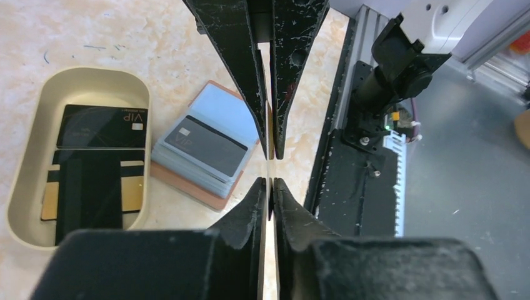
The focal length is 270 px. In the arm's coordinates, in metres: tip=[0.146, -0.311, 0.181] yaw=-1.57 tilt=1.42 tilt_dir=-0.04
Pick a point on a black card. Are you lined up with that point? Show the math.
Black card: pixel (96, 126)
Spot straight below the gripper: (226, 246)
Offset right in the image ≈ -0.155 m
Offset up in the image ≈ 0.113 m
Image right, in the arm's axes = (cos(yaw), sin(yaw)) = (cos(-1.57), sin(-1.57)) = (0.001, -1.000)
Image up, in the arm's axes = (-sin(yaw), cos(yaw)) = (1.000, 0.001)
Move = offset right × image right + offset up × image up = -0.155 × (0.001, -1.000) + 0.113 × (1.000, 0.001) = (0.113, 0.155) m
Goal = tip + move = (0.146, -0.311) + (0.113, 0.155) = (0.259, -0.156) m
Length of the move = √(0.113² + 0.155²) = 0.192 m
Lined up (within 0.02 m)? 0.192 ≥ 0.02, so no
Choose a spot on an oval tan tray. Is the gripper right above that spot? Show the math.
Oval tan tray: pixel (80, 85)
Spot straight below the gripper: (226, 246)
Offset right in the image ≈ -0.182 m
Offset up in the image ≈ 0.156 m
Image right, in the arm's axes = (cos(yaw), sin(yaw)) = (cos(-1.57), sin(-1.57)) = (0.001, -1.000)
Image up, in the arm's axes = (-sin(yaw), cos(yaw)) = (1.000, 0.001)
Move = offset right × image right + offset up × image up = -0.182 × (0.001, -1.000) + 0.156 × (1.000, 0.001) = (0.156, 0.182) m
Goal = tip + move = (0.146, -0.311) + (0.156, 0.182) = (0.302, -0.129) m
Length of the move = √(0.156² + 0.182²) = 0.240 m
Lined up (within 0.02 m)? 0.240 ≥ 0.02, so no
